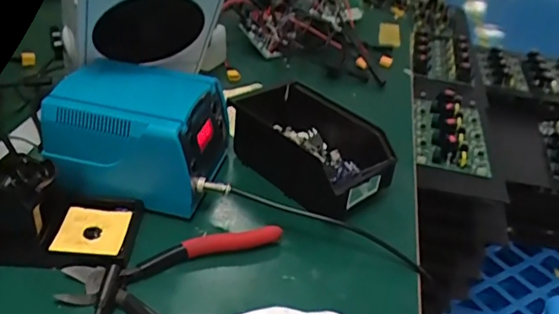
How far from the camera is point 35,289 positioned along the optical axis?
39.8cm

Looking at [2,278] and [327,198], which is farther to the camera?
[327,198]

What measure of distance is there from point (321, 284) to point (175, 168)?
0.535ft

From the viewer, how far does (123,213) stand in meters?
0.471

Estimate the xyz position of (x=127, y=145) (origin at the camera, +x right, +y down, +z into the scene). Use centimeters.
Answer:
(-13.3, -1.0, 45.6)

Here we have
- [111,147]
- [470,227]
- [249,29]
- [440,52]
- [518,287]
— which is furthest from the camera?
[440,52]

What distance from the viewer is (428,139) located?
1.142 meters

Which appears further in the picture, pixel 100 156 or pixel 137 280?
pixel 100 156

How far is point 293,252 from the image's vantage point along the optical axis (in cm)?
47.5

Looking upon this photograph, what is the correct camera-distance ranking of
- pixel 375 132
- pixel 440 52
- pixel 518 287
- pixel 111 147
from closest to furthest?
pixel 111 147 < pixel 375 132 < pixel 518 287 < pixel 440 52

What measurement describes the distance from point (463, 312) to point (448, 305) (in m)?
0.050

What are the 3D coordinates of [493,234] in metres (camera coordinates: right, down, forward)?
(0.426, 0.154, 1.040)

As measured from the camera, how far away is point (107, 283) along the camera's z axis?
1.259 feet

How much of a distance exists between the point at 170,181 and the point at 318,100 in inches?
8.27

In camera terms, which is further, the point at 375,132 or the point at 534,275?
the point at 534,275

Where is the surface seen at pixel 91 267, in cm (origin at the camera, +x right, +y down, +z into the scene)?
(-15.0, 8.9, 41.7)

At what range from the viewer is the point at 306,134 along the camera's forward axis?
60.8 cm

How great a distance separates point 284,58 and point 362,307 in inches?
18.30

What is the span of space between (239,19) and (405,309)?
585 millimetres

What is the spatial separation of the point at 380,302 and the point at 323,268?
5.7 cm

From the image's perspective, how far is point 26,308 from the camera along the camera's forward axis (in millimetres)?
384

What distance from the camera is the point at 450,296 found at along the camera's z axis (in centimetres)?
116.6

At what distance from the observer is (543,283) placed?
1.499m
